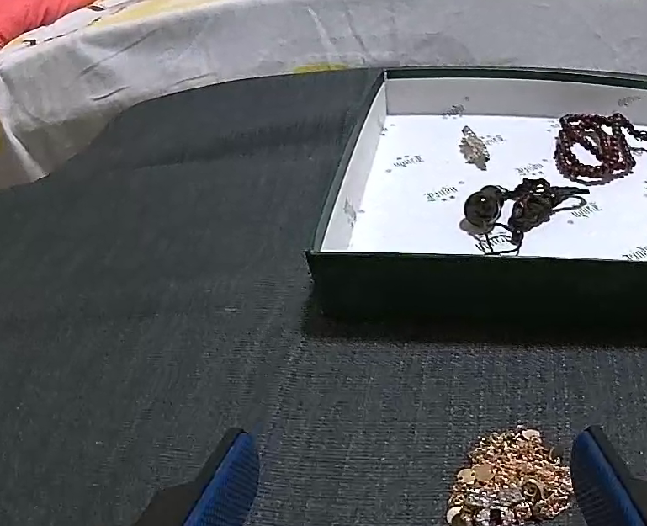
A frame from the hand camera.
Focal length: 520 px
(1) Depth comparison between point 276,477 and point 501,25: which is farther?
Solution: point 501,25
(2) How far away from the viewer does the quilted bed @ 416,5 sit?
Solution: 48.1 cm
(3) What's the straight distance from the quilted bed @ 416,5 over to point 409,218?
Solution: 33.2 cm
